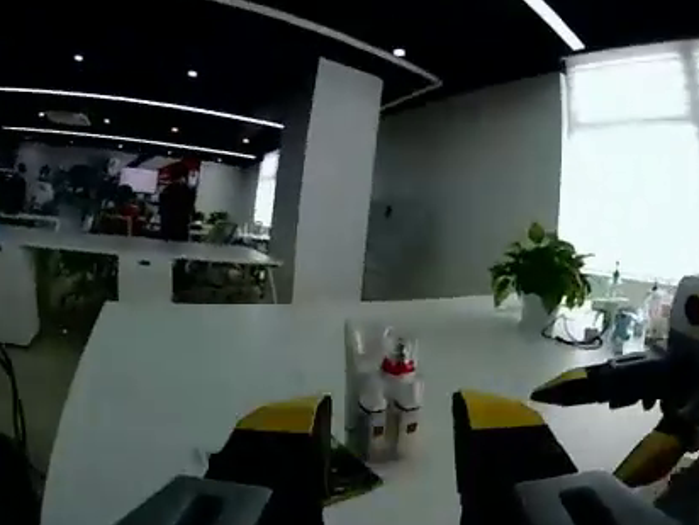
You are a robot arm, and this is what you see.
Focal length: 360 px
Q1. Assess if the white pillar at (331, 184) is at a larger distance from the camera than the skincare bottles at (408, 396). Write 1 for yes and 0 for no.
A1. 1

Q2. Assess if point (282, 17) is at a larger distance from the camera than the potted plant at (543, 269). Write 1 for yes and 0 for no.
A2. 1

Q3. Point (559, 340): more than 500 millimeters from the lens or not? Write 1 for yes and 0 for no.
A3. 1

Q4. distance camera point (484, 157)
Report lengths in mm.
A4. 2961 millimeters, roughly.

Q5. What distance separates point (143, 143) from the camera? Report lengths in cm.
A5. About 494.0 centimeters from the camera.

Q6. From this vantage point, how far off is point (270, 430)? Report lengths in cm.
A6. The depth is 8.7 centimeters.

